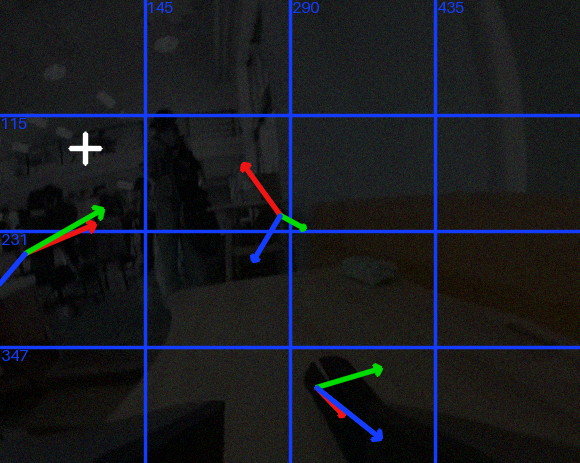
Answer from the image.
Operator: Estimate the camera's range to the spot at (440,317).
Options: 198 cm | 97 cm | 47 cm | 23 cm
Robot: 47 cm
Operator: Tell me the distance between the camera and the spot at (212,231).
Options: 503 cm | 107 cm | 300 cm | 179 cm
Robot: 179 cm
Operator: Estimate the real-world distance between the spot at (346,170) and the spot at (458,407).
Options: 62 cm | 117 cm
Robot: 117 cm
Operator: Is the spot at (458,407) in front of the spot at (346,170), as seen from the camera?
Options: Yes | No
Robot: Yes
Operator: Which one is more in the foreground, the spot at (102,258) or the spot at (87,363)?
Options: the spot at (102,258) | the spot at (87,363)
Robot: the spot at (87,363)
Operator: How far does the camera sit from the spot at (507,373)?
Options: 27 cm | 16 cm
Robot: 27 cm
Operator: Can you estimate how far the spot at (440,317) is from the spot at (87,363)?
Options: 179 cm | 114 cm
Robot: 179 cm
